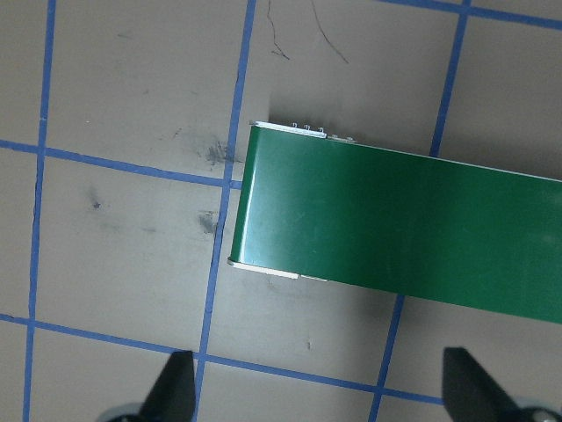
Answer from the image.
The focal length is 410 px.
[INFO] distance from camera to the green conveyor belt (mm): 425
